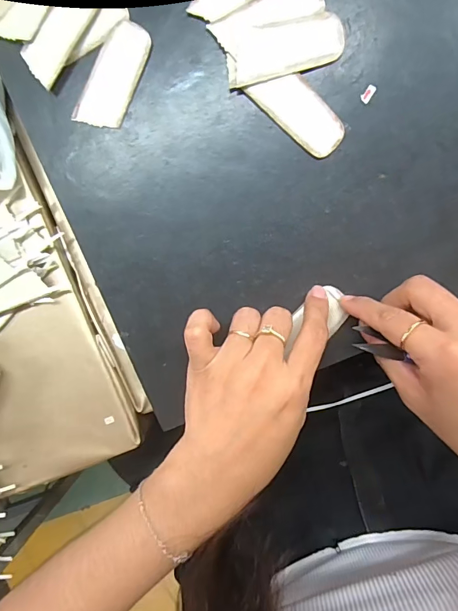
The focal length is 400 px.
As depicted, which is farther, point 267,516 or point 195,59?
point 267,516

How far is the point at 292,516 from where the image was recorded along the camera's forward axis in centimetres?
33.0

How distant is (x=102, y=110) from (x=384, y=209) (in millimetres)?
206

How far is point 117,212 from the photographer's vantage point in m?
0.290

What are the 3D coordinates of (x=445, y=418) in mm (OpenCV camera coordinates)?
(123, 64, 228)

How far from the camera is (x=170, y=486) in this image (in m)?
0.236

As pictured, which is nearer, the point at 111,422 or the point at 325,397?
the point at 111,422

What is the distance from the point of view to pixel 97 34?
27.1 cm

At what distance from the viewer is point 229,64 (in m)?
0.266

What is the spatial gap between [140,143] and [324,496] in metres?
0.312

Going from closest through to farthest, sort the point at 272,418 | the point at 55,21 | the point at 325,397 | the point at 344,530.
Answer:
the point at 272,418 → the point at 55,21 → the point at 344,530 → the point at 325,397

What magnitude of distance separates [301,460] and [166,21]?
1.162 feet

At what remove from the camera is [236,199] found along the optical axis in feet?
0.922

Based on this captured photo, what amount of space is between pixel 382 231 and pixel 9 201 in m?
0.277

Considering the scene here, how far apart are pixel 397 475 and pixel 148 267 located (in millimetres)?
269

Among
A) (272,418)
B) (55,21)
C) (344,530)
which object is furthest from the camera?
(344,530)

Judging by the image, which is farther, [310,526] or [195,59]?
[310,526]

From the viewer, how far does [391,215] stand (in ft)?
0.913

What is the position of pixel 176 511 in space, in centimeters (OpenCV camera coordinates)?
(-3.0, 12.0, 23.4)

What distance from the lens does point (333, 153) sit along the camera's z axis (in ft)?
0.900

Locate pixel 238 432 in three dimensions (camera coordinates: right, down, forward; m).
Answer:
(0.006, 0.074, 0.233)

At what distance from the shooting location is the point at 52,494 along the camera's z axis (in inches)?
36.61

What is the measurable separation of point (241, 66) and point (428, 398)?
0.777 feet
